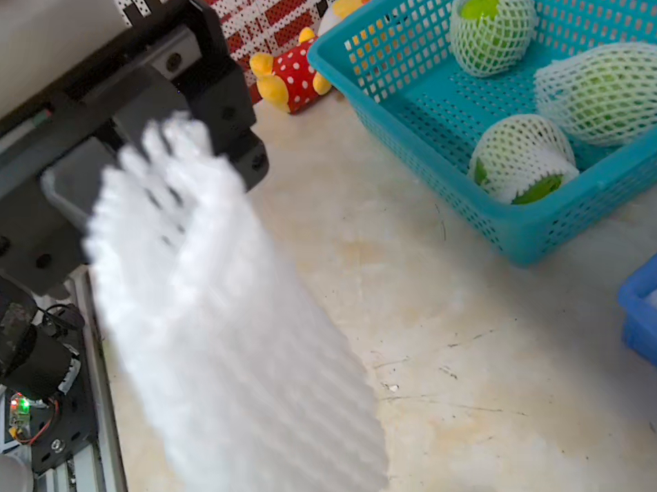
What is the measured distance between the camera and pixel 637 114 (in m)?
0.402

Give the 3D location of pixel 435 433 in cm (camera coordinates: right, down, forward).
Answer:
(7.9, 13.2, 34.2)

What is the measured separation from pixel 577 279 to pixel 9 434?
0.581 meters

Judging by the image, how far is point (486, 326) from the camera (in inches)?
15.04

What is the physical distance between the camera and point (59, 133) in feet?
0.433

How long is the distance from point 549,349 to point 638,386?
5.8 centimetres

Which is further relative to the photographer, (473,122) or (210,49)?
(473,122)

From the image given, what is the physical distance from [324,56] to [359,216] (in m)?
0.174

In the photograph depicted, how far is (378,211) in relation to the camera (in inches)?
19.74

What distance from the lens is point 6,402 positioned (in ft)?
1.653

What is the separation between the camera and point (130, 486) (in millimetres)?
395

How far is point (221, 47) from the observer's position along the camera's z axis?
161mm

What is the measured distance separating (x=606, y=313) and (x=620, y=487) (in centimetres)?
11.9

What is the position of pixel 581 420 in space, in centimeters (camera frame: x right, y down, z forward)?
(17.2, 11.2, 31.8)

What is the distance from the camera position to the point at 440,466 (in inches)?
12.87

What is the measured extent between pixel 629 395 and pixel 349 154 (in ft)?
1.219

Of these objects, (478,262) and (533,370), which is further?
(478,262)

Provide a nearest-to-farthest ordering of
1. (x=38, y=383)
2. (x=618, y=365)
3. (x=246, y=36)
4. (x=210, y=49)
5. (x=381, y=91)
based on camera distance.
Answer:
(x=210, y=49), (x=618, y=365), (x=38, y=383), (x=381, y=91), (x=246, y=36)

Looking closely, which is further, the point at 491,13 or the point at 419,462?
the point at 491,13

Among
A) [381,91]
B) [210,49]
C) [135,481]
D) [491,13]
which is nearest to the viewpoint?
[210,49]

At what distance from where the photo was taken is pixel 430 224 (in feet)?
1.538

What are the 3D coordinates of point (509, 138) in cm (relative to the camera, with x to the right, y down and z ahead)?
(13.9, -7.6, 38.0)

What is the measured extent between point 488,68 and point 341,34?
6.52 inches
